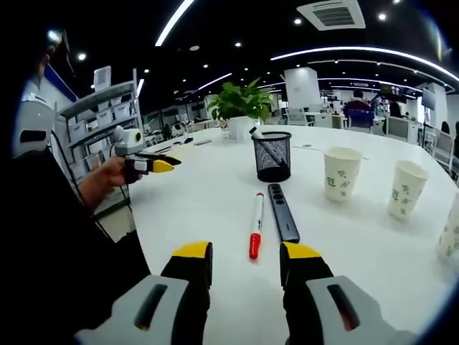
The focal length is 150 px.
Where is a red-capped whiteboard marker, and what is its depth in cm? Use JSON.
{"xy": [255, 236], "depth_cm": 17.5}
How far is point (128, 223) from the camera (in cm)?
137.8
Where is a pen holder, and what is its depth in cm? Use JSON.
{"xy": [271, 147], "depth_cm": 29.7}
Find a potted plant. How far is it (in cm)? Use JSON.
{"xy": [239, 106], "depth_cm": 70.4}
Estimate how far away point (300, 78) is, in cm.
421.4
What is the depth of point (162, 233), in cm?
21.4
